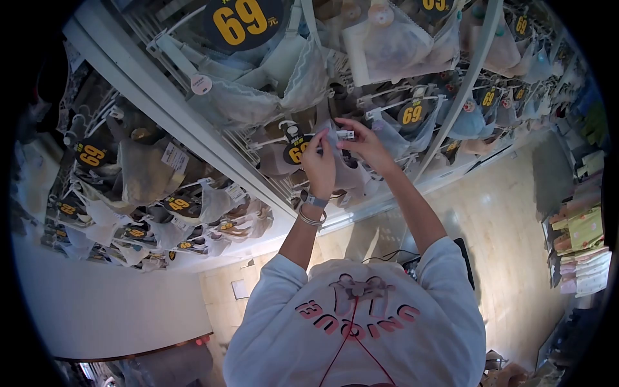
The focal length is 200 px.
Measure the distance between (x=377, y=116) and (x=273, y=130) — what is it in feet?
0.893

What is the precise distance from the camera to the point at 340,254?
4.840 ft

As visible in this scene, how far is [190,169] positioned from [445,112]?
5.234 feet

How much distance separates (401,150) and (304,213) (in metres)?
0.329

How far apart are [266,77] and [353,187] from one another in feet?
1.165

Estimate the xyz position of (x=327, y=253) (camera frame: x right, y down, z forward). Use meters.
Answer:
(0.107, 0.404, 1.472)

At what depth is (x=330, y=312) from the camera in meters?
0.287

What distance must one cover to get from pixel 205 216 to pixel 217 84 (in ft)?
1.394

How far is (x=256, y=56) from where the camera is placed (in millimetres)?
303

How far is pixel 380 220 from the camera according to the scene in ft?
4.794

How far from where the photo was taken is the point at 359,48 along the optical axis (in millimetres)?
263

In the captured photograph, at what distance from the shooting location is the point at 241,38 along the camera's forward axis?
17.0cm

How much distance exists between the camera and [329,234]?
150.5 cm

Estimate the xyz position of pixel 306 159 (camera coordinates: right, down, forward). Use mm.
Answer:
(-15, -82, 392)

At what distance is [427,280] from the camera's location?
31.2 cm

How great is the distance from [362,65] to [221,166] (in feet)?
1.187

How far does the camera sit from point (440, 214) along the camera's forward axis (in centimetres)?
140.3

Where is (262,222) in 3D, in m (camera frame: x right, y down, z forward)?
(-0.225, 0.096, 0.859)
